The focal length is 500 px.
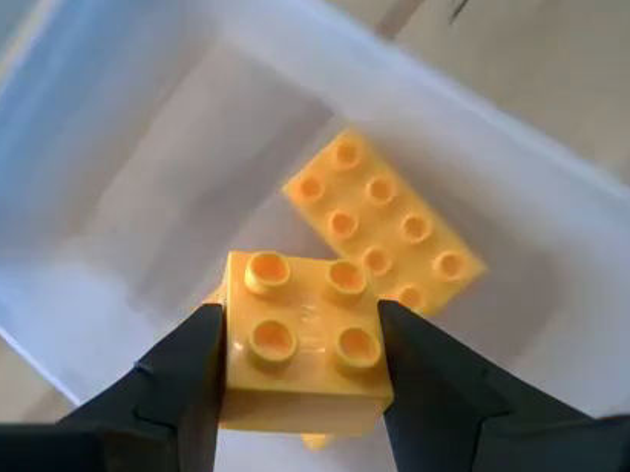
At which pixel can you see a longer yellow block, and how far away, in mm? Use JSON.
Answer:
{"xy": [383, 227], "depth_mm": 167}

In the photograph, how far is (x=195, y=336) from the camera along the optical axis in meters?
0.085

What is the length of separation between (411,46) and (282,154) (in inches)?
2.44

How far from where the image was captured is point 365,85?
0.192 m

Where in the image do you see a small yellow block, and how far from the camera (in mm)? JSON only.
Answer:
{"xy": [301, 339], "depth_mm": 92}

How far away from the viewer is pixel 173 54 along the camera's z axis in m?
0.198

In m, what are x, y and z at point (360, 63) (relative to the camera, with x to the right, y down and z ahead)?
(0.017, -0.066, 0.193)

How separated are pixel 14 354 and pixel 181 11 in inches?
6.45

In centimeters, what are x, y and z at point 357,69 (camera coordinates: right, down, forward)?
(1.6, -6.3, 19.3)

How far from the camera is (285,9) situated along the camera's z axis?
198 millimetres

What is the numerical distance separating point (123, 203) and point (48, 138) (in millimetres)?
43

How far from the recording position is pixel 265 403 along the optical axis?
3.45 inches

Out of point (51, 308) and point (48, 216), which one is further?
point (48, 216)

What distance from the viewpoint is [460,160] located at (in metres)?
0.187

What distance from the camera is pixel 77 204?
0.200 metres

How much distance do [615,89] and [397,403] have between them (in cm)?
15.2

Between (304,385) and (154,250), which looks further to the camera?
(154,250)

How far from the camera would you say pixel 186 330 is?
87 millimetres

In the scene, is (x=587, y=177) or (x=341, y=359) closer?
(x=341, y=359)
